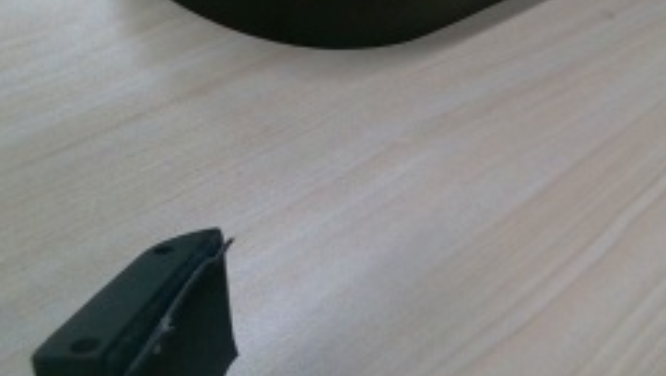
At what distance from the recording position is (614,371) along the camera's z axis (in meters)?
0.154

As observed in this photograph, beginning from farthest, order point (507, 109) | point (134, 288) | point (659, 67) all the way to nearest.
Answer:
point (659, 67)
point (507, 109)
point (134, 288)

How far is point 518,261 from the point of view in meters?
0.169

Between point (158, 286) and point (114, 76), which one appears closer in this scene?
point (158, 286)

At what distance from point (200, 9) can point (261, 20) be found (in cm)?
2.0

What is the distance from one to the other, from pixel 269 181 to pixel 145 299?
9.6 cm

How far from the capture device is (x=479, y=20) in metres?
0.225

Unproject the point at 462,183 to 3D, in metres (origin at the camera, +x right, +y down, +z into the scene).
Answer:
(0.040, -0.001, 0.181)

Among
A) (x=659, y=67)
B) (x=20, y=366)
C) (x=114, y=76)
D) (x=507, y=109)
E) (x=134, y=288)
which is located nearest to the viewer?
(x=134, y=288)

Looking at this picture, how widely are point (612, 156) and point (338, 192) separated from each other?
10.0cm

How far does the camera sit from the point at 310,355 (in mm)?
144

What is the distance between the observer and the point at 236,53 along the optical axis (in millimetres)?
193

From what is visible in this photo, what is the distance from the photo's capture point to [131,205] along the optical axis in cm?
15.8

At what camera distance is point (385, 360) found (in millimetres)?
146

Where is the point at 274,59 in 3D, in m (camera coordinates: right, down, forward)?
(-0.018, -0.040, 0.195)

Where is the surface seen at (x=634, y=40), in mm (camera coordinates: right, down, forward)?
(124, -61, 239)

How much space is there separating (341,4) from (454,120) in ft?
0.166

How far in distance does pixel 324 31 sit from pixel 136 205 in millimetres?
81

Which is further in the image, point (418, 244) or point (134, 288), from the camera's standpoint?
point (418, 244)

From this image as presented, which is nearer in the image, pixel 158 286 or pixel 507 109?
pixel 158 286

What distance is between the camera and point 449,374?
14.7 cm

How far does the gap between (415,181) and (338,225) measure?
0.096 feet

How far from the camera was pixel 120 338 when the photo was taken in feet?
0.222
